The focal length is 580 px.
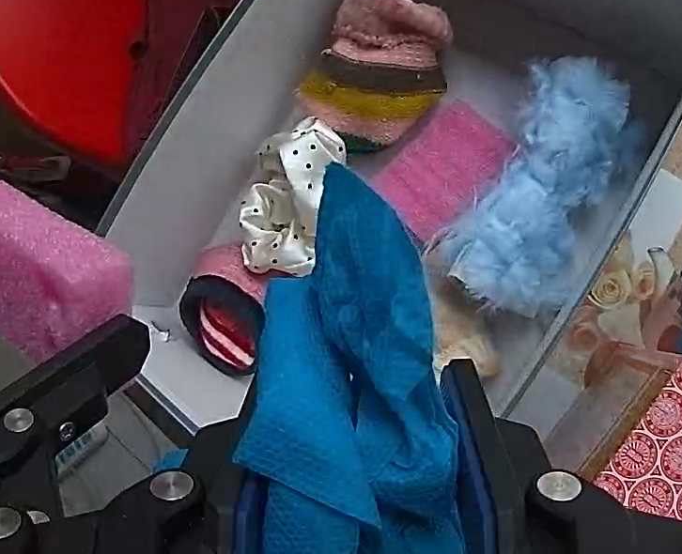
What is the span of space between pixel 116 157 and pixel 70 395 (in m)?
0.621

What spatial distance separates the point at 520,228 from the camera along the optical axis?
25.4cm

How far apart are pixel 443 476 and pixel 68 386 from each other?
0.087m

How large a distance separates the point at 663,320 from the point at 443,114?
0.535 feet

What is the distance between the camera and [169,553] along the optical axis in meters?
0.070

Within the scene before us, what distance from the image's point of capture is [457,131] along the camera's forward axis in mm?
295

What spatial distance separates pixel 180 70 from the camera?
679 millimetres

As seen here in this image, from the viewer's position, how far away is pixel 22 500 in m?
0.096

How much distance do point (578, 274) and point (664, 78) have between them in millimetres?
125

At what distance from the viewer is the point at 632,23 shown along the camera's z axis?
0.249 metres

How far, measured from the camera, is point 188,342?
332mm

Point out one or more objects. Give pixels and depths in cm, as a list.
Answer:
- rolled red-striped sock [220,314]: 31.4 cm
- bunched blue cloth [351,412]: 9.4 cm

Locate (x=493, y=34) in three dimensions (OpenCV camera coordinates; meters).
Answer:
(0.090, -0.142, 0.312)

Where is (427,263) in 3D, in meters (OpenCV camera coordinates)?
(0.043, -0.007, 0.285)

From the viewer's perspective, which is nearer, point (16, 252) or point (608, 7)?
point (16, 252)

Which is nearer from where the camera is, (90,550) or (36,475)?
(90,550)

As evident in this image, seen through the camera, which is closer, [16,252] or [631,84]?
[16,252]

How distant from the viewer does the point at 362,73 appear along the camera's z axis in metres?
0.292
